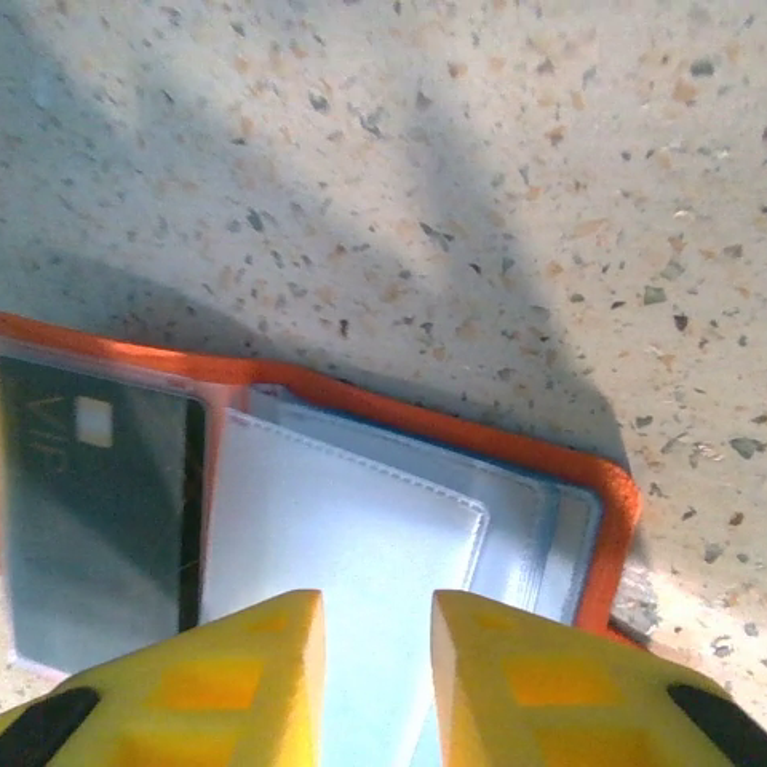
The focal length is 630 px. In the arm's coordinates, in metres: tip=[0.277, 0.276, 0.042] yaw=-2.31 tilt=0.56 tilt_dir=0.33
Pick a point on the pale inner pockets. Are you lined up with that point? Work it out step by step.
Pale inner pockets: at (334, 542)
Where the gripper would land: (437, 560)
Offset right in the image ≈ -0.021 m
Offset up in the image ≈ 0.000 m
Image right, in the arm's axes = (cos(yaw), sin(yaw)) = (cos(-2.31), sin(-2.31)) = (-0.674, -0.739)
Image up, in the arm's axes = (-sin(yaw), cos(yaw)) = (0.739, -0.674)
Move = offset right × image right + offset up × image up = -0.021 × (-0.674, -0.739) + 0.000 × (0.739, -0.674) = (0.014, 0.016) m
Target = tip + move = (0.277, 0.276) + (0.014, 0.016) = (0.291, 0.292) m
Distance to move = √(0.014² + 0.016²) = 0.021 m
Lined up (within 0.02 m)? 0.021 ≥ 0.02, so no
